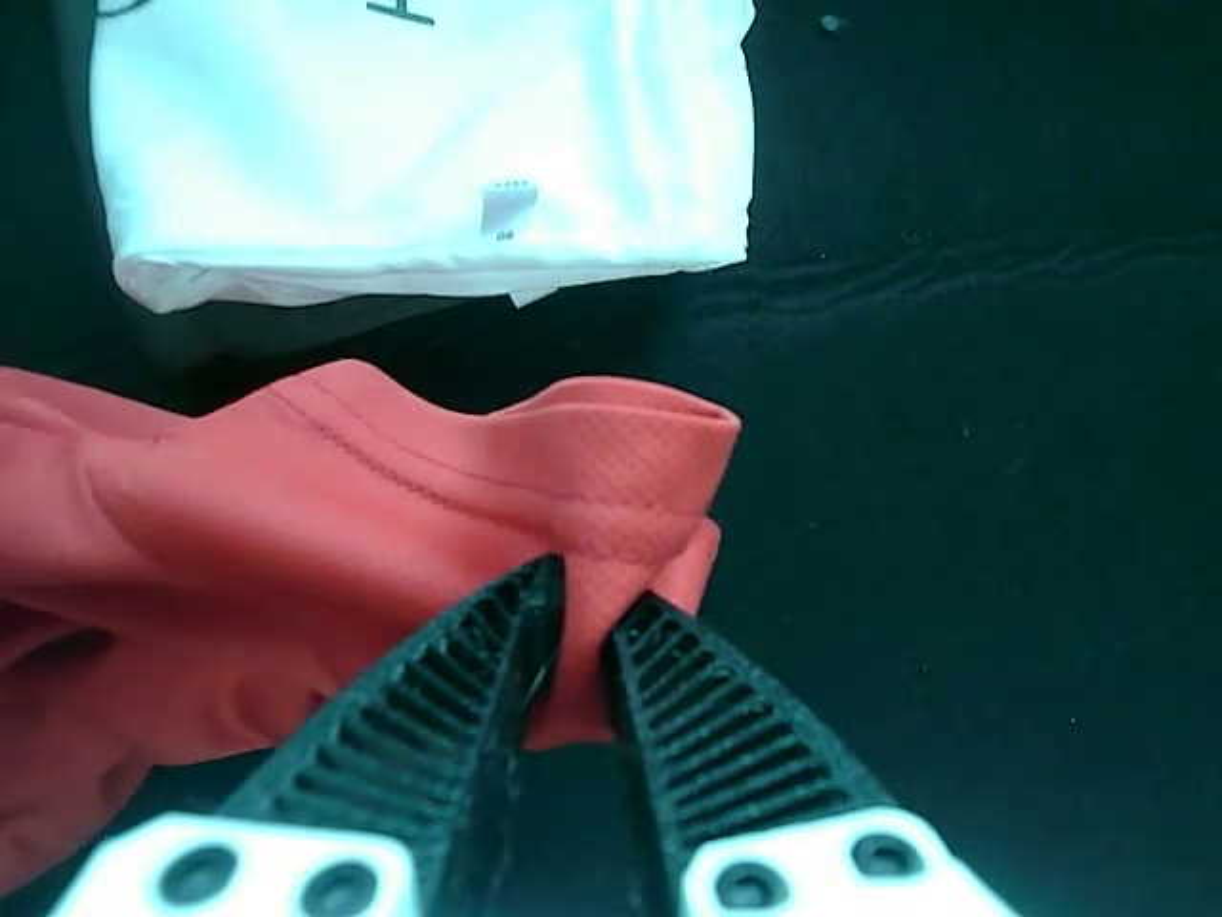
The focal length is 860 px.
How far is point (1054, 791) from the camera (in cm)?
29.6
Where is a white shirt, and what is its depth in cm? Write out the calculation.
Position in the image: (421, 132)
Edge pixels: (94, 156), (753, 156)
Size in pixels = 753 - 94 = 659 px
Real size: about 16.5 cm
Distance = focal length * real size / size in pixels = 860 * 16.5 / 659 = 21.5 cm
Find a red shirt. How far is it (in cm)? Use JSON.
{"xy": [285, 518], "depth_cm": 14.5}
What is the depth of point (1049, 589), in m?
0.31
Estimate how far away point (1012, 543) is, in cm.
30.6
